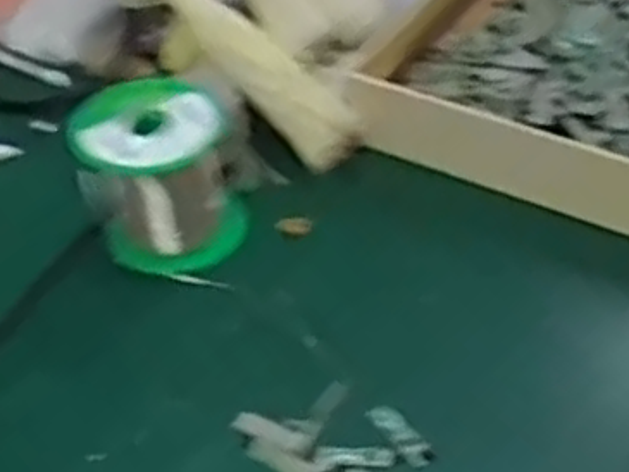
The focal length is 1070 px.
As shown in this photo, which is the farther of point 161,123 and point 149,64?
point 149,64

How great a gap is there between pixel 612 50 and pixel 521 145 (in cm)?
7.1

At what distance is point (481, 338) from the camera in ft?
1.898

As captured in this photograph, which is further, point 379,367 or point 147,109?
point 379,367

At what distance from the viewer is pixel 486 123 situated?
531 mm

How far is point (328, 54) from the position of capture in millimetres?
605

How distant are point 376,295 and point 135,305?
0.132 m

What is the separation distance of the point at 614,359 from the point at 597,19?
18.2 centimetres

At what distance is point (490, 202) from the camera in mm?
551

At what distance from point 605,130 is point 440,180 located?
9.1cm

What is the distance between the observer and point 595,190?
518 mm

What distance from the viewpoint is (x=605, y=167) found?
0.505m

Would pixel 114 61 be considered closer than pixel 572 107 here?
No

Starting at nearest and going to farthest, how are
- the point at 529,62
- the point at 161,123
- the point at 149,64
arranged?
the point at 161,123 < the point at 529,62 < the point at 149,64

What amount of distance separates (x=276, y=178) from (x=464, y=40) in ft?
0.477

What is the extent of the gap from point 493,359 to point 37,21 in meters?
0.343

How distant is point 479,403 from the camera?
2.026ft

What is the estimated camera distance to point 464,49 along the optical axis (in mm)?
617

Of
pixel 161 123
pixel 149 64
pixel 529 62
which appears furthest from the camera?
pixel 149 64

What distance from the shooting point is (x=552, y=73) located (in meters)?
0.565

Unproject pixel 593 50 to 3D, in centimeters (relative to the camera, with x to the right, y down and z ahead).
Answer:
(14.6, -9.7, 55.1)

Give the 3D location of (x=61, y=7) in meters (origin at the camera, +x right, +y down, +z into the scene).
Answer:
(-0.152, -0.137, 0.668)

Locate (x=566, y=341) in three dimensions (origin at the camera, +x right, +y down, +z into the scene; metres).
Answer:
(0.134, 0.056, 0.555)
